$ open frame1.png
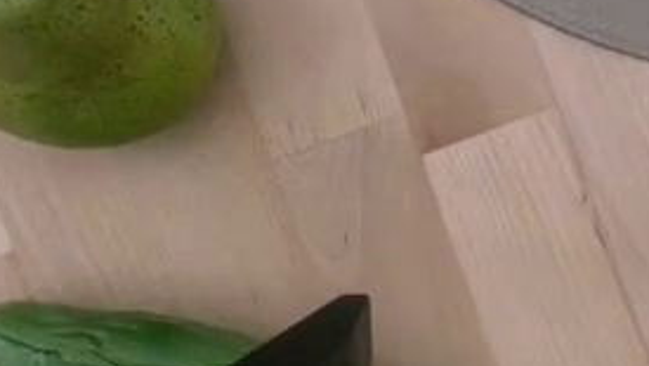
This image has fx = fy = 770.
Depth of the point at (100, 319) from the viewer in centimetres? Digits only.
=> 24.1
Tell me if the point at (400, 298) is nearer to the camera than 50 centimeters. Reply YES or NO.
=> YES
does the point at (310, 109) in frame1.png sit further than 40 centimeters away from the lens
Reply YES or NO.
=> NO
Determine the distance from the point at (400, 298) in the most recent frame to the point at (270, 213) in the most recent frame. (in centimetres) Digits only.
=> 5.2
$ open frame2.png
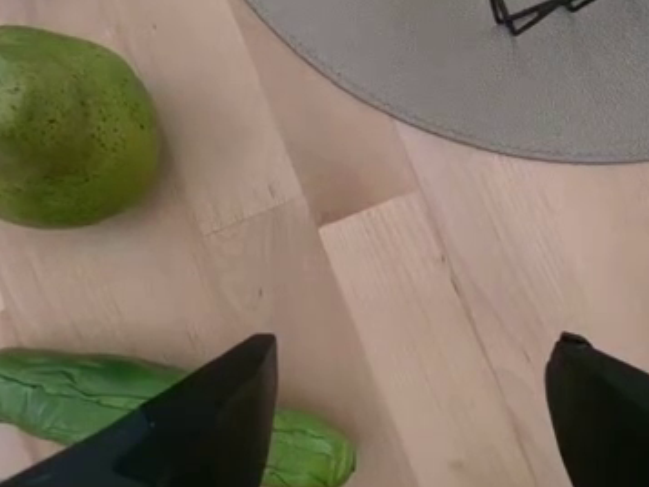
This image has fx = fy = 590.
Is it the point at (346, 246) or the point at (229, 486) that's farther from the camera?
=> point at (346, 246)
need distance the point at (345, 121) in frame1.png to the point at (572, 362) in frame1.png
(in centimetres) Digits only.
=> 10.9
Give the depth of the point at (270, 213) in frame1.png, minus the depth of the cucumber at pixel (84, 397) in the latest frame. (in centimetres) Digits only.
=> 4.5
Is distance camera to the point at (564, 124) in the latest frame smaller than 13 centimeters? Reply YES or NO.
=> NO
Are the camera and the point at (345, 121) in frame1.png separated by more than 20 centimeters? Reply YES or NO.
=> YES
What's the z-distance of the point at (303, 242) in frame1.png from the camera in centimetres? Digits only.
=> 26.1
